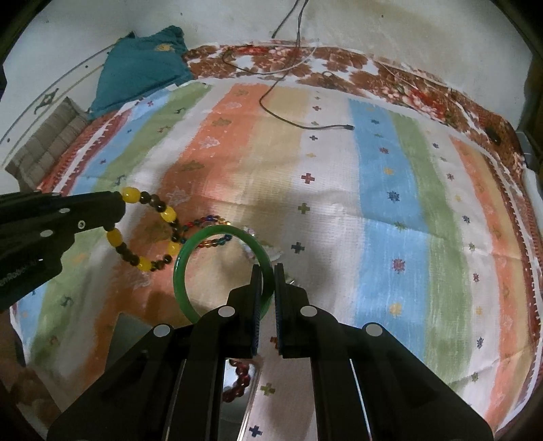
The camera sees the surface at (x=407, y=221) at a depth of 261 millimetres.
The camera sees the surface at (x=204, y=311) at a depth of 209 millimetres.
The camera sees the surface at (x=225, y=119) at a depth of 390 millimetres.
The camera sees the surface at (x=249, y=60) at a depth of 566 millimetres.
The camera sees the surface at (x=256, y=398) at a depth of 158 millimetres.
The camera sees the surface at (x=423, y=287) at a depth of 214 millimetres.
